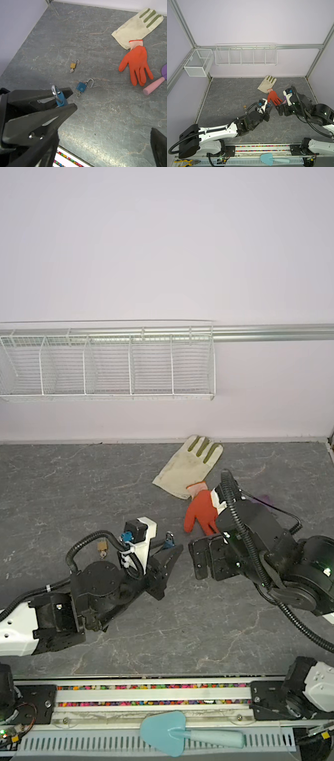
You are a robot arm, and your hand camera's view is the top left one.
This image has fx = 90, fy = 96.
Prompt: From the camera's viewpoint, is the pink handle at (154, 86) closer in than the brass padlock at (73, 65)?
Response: Yes.

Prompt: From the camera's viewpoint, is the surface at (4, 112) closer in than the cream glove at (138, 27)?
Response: Yes.

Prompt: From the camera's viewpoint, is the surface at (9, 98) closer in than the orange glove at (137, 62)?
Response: Yes.

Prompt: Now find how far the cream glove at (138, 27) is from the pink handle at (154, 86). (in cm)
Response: Best guess: 29.5 centimetres.

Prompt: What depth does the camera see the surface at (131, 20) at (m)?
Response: Somewhere near 0.440 metres.

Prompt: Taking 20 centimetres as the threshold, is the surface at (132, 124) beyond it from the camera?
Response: Yes.

